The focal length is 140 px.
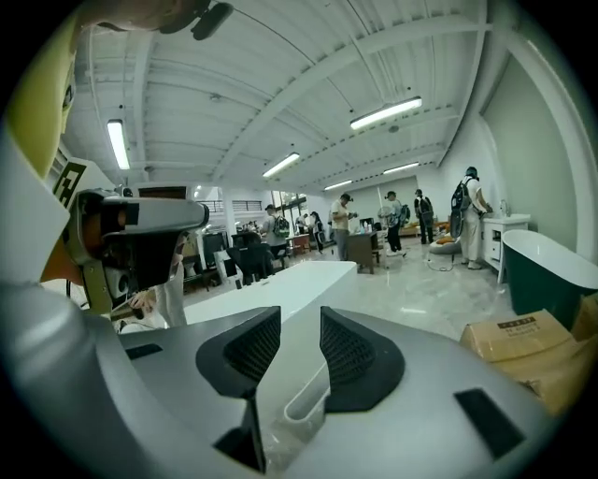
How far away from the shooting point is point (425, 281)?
1596mm

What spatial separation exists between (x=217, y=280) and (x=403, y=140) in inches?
233.97

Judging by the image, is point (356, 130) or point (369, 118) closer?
point (369, 118)

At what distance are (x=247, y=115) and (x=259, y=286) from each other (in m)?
2.47

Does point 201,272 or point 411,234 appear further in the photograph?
point 411,234

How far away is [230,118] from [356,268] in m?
2.77

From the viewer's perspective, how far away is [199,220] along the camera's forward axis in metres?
0.12

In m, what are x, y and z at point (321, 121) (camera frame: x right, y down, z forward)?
(0.407, -2.141, 2.127)

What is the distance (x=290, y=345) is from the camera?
0.63 meters

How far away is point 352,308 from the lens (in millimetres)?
1231

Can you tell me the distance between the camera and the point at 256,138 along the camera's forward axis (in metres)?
2.37

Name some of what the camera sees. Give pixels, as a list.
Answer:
- hall (387, 224)
- handle (306, 404)

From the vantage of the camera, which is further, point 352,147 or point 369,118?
point 352,147

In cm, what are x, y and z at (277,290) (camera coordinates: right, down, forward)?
(-17.3, 39.8, 104.1)

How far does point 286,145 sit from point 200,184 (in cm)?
247.6

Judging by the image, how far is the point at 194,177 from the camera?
3.00 meters

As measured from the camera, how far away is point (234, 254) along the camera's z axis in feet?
4.80

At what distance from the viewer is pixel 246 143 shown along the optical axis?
218.9 cm
